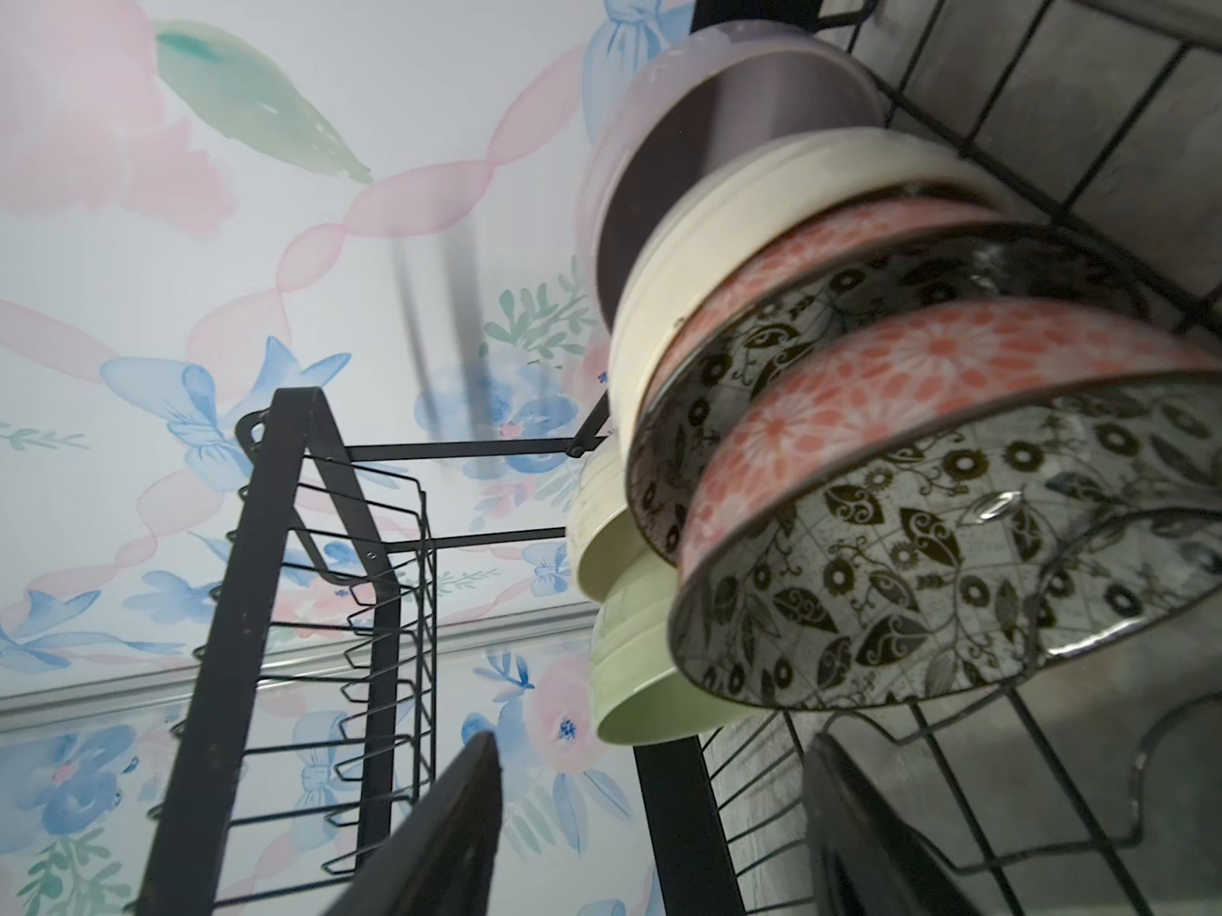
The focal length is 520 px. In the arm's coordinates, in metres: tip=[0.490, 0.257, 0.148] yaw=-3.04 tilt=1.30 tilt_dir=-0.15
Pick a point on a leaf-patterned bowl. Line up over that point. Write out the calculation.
Leaf-patterned bowl: at (946, 570)
Where the gripper would land: (1169, 656)
Offset right in the image ≈ -0.049 m
Offset up in the image ≈ 0.003 m
Image right, in the arm's axes = (cos(yaw), sin(yaw)) = (cos(-3.04), sin(-3.04)) = (-0.995, -0.101)
Image up, in the arm's axes = (-sin(yaw), cos(yaw)) = (0.101, -0.995)
Move = offset right · image right + offset up · image up = -0.049 · (-0.995, -0.101) + 0.003 · (0.101, -0.995) = (0.049, 0.002) m
Target = tip + move = (0.490, 0.257) + (0.049, 0.002) = (0.539, 0.259) m
Distance to move = √(0.049² + 0.002²) = 0.049 m
Lined up to begin with (within 0.02 m)? 0.049 ≥ 0.02, so no
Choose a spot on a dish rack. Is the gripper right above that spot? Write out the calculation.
Dish rack: at (676, 790)
Where the gripper would land: (1169, 656)
Offset right in the image ≈ -0.214 m
Offset up in the image ≈ -0.212 m
Image right, in the arm's axes = (cos(yaw), sin(yaw)) = (cos(-3.04), sin(-3.04)) = (-0.995, -0.101)
Image up, in the arm's axes = (-sin(yaw), cos(yaw)) = (0.101, -0.995)
Move = offset right · image right + offset up · image up = -0.214 · (-0.995, -0.101) + (-0.212) · (0.101, -0.995) = (0.192, 0.233) m
Target = tip + move = (0.490, 0.257) + (0.192, 0.233) = (0.682, 0.490) m
Distance to move = √(0.192² + 0.233²) = 0.302 m
Lined up (within 0.02 m)? 0.302 ≥ 0.02, so no
